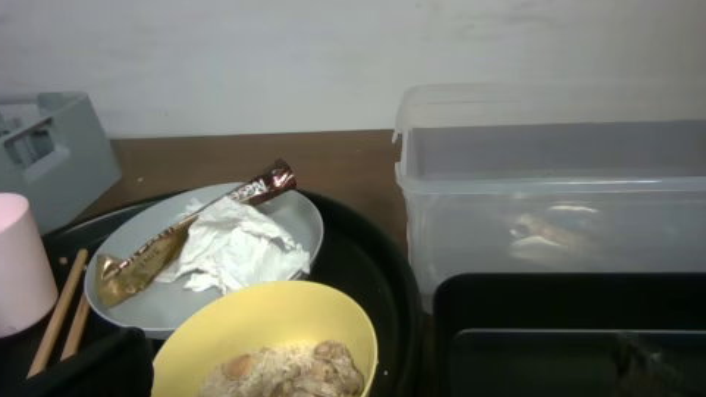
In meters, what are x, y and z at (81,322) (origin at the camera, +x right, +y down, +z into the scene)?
(-0.195, 0.089, 0.355)

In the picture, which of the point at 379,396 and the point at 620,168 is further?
the point at 620,168

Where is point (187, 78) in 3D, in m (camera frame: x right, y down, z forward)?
(-0.216, -0.157, 0.626)

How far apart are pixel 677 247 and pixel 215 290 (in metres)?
0.32

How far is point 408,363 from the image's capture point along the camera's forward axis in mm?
277

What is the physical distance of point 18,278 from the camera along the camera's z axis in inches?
13.27

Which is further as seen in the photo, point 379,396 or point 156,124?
point 156,124

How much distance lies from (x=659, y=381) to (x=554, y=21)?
1.768 ft

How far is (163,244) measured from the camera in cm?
37.9

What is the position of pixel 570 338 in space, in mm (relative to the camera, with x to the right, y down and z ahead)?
(140, 90, 302)

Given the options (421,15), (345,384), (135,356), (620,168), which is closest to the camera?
(135,356)

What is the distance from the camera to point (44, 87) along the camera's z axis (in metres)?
0.66

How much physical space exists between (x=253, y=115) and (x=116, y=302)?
13.29 inches

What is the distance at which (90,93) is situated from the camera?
65.6 cm

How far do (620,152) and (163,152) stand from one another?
537mm

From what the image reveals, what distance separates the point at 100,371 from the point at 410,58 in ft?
1.78

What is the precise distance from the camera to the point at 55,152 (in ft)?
1.60

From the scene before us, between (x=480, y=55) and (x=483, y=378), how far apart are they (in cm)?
39.9

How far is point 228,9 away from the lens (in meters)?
0.57

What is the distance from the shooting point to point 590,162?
44.6 cm

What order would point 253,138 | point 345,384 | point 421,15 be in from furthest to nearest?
point 253,138
point 421,15
point 345,384

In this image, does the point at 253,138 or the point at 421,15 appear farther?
the point at 253,138

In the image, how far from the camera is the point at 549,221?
0.28 meters
